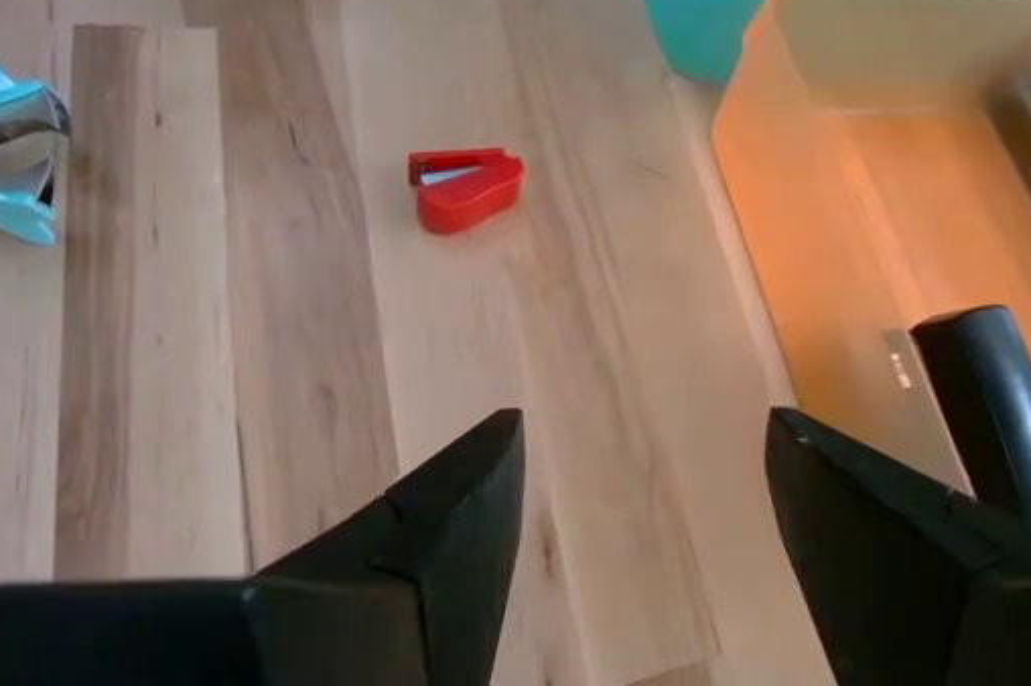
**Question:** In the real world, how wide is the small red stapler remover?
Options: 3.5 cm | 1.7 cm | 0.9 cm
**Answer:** 3.5 cm

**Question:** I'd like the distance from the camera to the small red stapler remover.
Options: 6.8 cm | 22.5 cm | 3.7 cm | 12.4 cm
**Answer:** 22.5 cm

